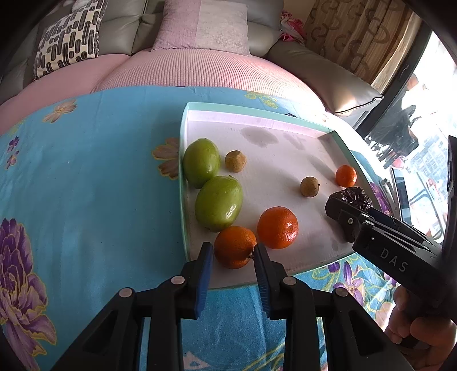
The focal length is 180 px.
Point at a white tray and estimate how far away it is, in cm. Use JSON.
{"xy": [283, 152], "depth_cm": 24.4}
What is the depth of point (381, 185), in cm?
30.7
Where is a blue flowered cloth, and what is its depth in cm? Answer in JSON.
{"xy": [91, 224], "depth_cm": 12.5}
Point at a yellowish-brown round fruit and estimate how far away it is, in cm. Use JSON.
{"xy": [310, 184], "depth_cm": 19.3}
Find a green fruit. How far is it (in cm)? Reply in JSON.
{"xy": [219, 200], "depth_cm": 13.4}
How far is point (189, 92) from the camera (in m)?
0.276
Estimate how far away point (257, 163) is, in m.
0.217
